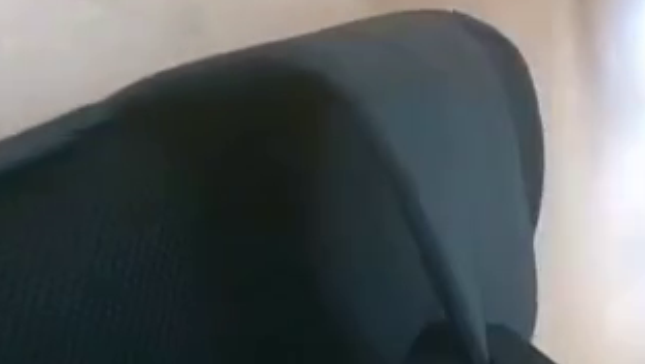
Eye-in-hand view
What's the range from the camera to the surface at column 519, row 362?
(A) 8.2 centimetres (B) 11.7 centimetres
A

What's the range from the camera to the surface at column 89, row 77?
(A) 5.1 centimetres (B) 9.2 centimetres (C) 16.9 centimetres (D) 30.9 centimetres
C

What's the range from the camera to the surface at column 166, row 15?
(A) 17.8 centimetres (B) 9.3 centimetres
A

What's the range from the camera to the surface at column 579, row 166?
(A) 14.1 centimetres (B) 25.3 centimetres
B

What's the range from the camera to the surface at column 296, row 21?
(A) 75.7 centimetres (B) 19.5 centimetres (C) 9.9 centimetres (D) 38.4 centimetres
B

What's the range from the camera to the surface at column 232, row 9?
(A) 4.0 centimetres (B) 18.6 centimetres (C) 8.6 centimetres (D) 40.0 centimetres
B

